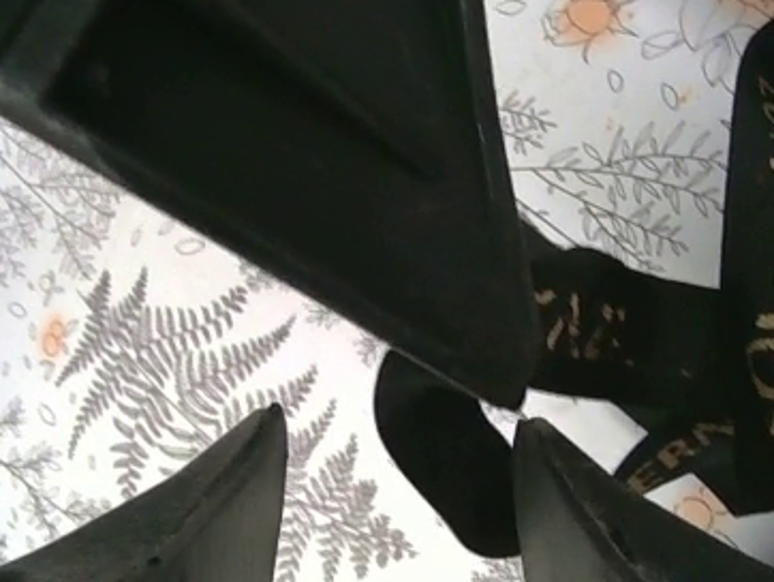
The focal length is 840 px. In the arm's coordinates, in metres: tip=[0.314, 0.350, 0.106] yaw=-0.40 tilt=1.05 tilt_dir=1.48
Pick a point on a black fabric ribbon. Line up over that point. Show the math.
Black fabric ribbon: pixel (760, 388)
Going straight down, the gripper lands at: (396, 434)
Gap right in the image ≈ 0.057 m
Gap up in the image ≈ 0.009 m
Image right, in the arm's axes = (cos(yaw), sin(yaw)) = (cos(-0.40), sin(-0.40)) = (0.921, -0.389)
Image up, in the arm's axes = (-sin(yaw), cos(yaw)) = (0.389, 0.921)
Move = gap right × image right + gap up × image up = 0.057 × (0.921, -0.389) + 0.009 × (0.389, 0.921) = (0.056, -0.014) m
Goal = tip + move = (0.314, 0.350) + (0.056, -0.014) = (0.370, 0.336) m
Length of the move = √(0.056² + (-0.014)²) = 0.058 m
Already lined up (within 0.02 m)? 0.058 ≥ 0.02, so no
